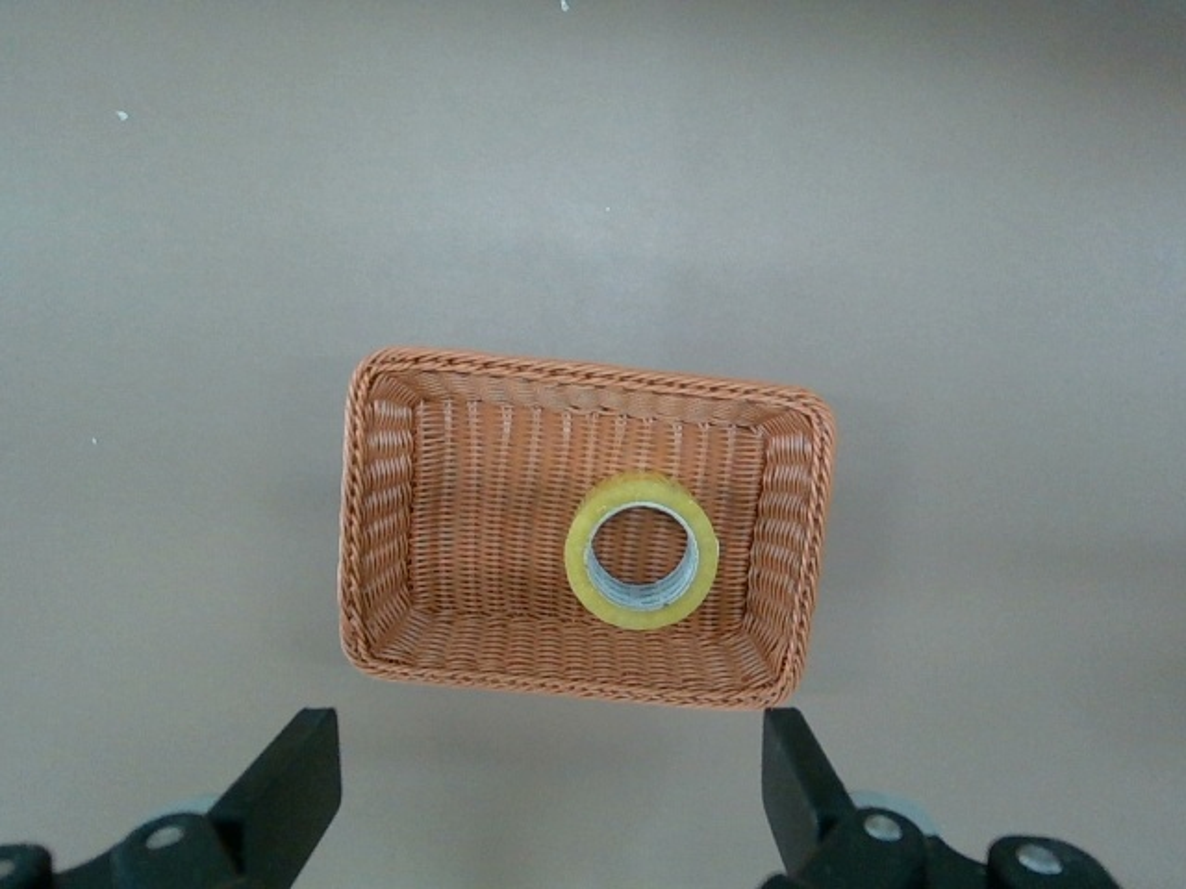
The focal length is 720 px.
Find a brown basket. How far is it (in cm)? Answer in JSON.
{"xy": [475, 452], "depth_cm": 56.0}
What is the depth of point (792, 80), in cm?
52.7
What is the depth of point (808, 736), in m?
0.135
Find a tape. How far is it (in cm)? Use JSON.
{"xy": [632, 606], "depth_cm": 52.8}
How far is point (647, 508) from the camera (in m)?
0.571
